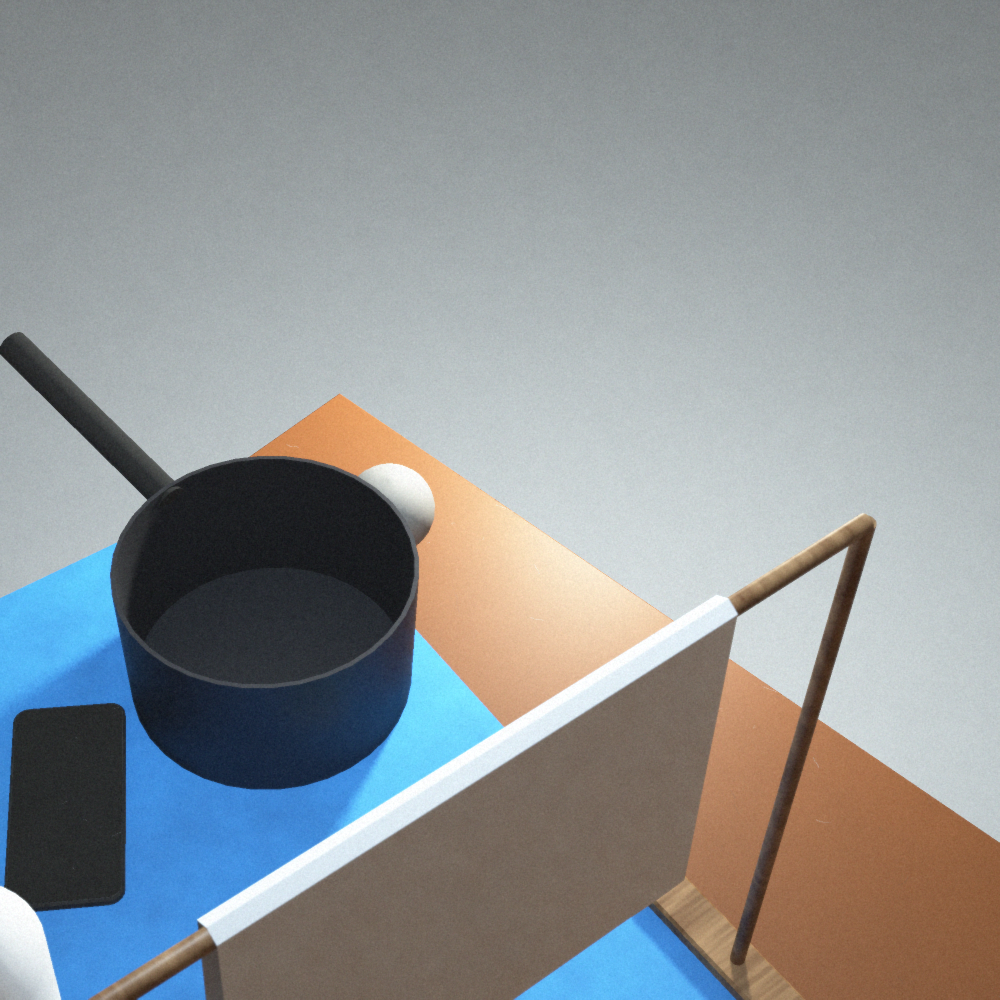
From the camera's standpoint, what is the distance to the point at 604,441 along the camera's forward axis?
2.34 m

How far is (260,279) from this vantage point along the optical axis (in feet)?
8.27

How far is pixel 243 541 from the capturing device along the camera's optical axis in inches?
51.83

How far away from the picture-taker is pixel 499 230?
2621mm

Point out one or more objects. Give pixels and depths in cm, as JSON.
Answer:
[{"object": "pot", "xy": [253, 604], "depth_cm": 131.7}]

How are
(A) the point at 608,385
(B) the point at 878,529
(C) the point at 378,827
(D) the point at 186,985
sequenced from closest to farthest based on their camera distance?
(C) the point at 378,827 → (D) the point at 186,985 → (B) the point at 878,529 → (A) the point at 608,385

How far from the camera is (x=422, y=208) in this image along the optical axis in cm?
264.6

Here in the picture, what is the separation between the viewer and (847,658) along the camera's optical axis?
2122 mm

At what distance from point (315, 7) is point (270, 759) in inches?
80.68

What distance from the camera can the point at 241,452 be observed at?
229.5 centimetres

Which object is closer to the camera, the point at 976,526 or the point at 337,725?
the point at 337,725

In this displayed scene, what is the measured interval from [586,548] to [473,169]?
2.476 feet

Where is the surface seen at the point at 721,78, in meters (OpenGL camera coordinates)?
(0.351, 0.668, -2.911)

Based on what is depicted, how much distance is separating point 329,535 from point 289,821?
215 mm

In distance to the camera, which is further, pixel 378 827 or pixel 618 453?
pixel 618 453

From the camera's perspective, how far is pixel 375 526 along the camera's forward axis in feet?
4.17

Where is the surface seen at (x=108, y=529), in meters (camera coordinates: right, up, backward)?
(-0.468, -0.035, -2.196)

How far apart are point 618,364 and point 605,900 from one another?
1.60 m
